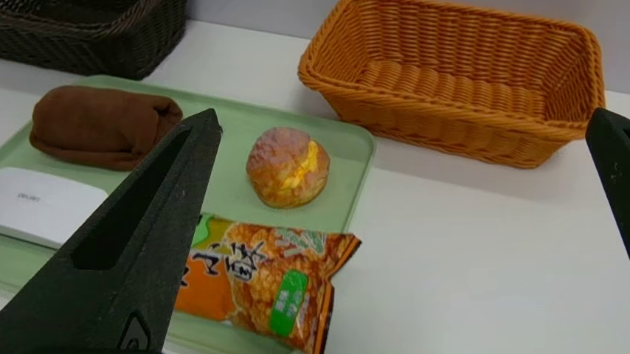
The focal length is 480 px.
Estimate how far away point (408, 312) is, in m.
0.387
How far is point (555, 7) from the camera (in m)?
0.538
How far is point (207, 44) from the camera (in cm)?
65.5
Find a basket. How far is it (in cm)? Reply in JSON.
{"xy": [469, 81], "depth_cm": 58.9}
